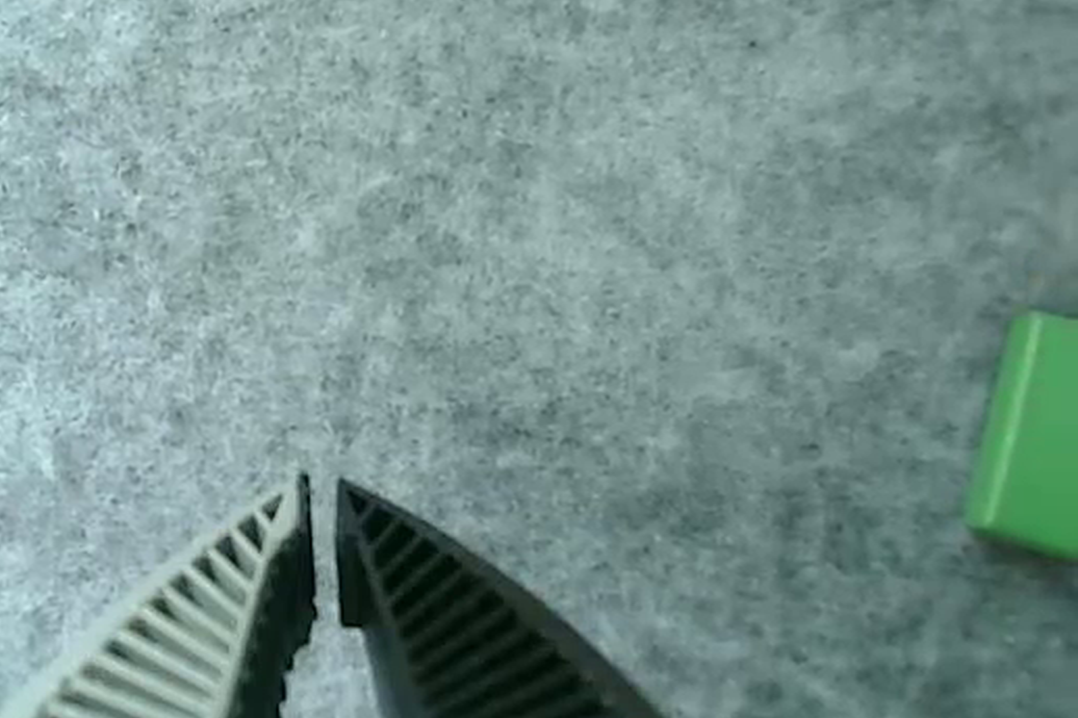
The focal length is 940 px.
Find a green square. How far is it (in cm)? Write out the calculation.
Position in the image: (1031, 433)
Edge pixels: (1021, 317), (1021, 546)
Size in the image = 546 − 317 = 229 px
Physical size ≈ 3.4 cm
Depth = focal length × physical size ÷ size in the image = 940 × 3.4 ÷ 229 = 14.0 cm
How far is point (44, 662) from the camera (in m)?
0.16
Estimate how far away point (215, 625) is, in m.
0.10
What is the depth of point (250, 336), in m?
0.16
